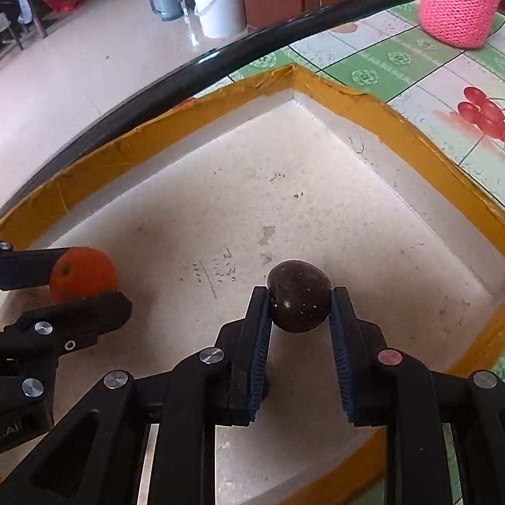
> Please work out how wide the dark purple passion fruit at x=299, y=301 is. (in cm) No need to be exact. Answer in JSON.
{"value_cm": 2}
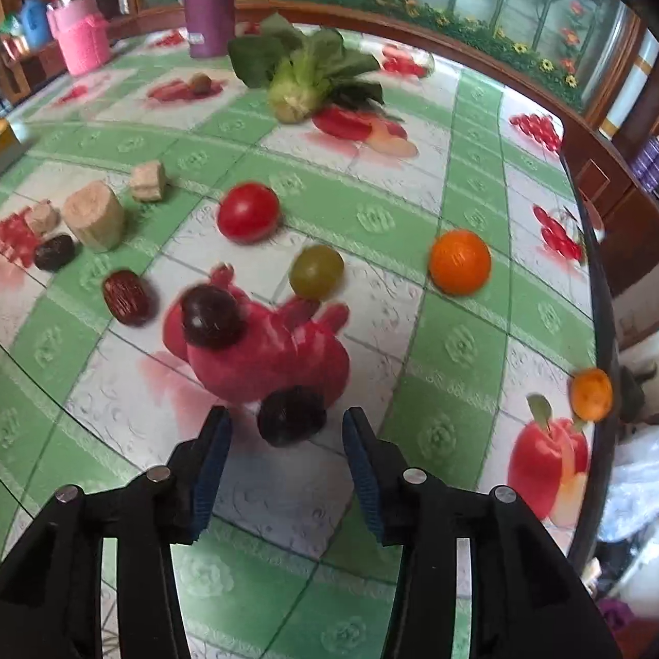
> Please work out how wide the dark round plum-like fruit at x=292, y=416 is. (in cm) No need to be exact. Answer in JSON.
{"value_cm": 3}
